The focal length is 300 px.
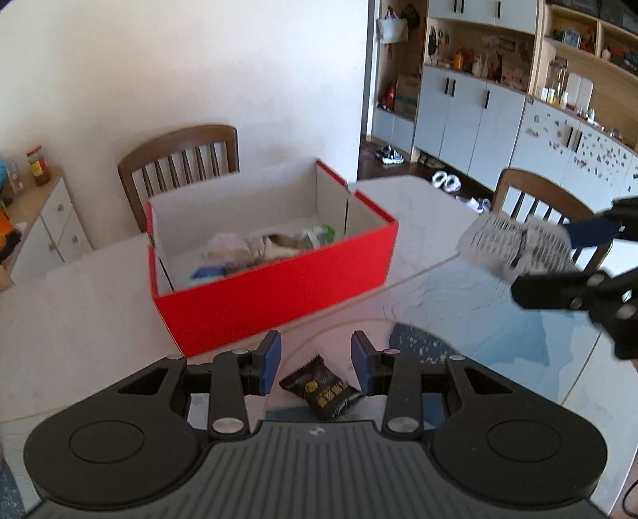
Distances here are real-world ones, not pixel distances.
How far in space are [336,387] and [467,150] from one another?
234.1 cm

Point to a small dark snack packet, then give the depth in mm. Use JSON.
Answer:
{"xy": [321, 393], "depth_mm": 272}

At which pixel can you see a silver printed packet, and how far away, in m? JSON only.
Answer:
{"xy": [498, 243], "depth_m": 0.136}

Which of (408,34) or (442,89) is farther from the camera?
(408,34)

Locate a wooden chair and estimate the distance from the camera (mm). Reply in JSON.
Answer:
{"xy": [179, 159], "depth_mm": 973}

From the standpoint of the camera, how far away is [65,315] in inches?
13.52

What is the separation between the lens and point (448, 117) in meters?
2.04

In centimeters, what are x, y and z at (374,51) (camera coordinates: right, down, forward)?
(58.0, -212.7, 235.7)

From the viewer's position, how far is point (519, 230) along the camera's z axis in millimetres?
139

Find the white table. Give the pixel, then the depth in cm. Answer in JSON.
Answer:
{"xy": [80, 300], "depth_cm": 37.0}

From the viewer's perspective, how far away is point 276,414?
277 mm

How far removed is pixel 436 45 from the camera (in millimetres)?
1901

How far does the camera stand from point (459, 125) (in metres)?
1.97

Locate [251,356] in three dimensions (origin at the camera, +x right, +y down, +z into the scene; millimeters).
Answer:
(-25, 34, 109)

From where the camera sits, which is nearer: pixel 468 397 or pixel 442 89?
pixel 468 397

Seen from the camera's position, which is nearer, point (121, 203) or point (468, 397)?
point (468, 397)

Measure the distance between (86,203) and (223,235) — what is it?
3.089 ft

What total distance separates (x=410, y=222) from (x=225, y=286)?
0.39 metres

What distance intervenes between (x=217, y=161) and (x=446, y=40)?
7.682 ft

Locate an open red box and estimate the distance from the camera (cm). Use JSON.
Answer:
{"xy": [271, 295], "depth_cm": 31.2}

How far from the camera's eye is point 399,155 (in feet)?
8.54

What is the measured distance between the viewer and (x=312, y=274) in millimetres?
320
